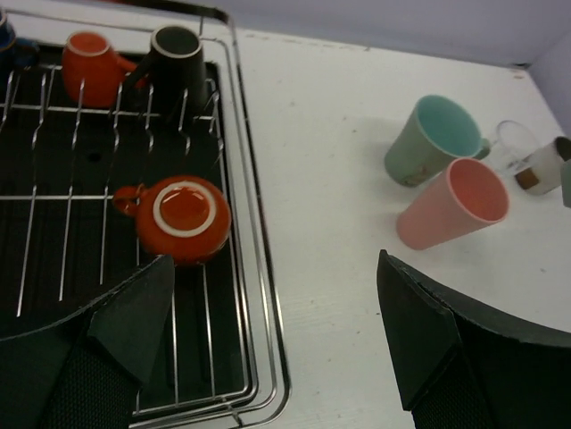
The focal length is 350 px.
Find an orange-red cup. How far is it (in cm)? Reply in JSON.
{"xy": [442, 214], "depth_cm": 40.7}
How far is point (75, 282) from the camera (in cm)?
32.8
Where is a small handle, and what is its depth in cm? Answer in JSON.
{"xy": [27, 57], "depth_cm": 35.1}
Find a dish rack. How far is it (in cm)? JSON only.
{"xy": [220, 373], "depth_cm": 32.6}
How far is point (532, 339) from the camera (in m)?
0.06
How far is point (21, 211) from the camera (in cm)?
34.0
